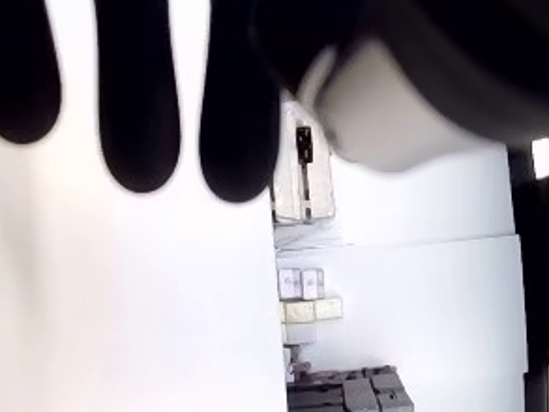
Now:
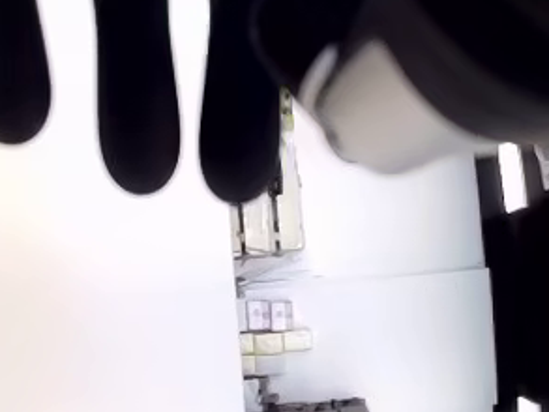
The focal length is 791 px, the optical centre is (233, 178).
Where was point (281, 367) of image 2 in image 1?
[313, 336]
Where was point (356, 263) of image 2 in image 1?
[387, 230]
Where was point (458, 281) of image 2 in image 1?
[488, 248]
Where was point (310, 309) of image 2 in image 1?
[341, 277]
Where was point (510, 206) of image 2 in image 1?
[540, 173]
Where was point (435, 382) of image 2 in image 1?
[466, 350]
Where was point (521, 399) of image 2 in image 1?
out of view
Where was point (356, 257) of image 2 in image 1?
[387, 224]
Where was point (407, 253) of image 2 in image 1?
[437, 220]
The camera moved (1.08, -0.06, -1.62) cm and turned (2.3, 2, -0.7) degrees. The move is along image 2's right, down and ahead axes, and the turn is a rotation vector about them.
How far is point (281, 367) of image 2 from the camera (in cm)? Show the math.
In image 1: (313, 336)
Lens distortion: too large to triangulate
Depth ≈ 414.1 cm
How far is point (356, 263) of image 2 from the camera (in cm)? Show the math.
In image 1: (387, 230)
Lens distortion: small
Corrected for the turn = (387, 230) rotated by (-2.3, -2, 0.7) degrees = (358, 263)
Parallax in x = 358 - 356 = 2 px, too small to triangulate
Depth ≈ 418.1 cm
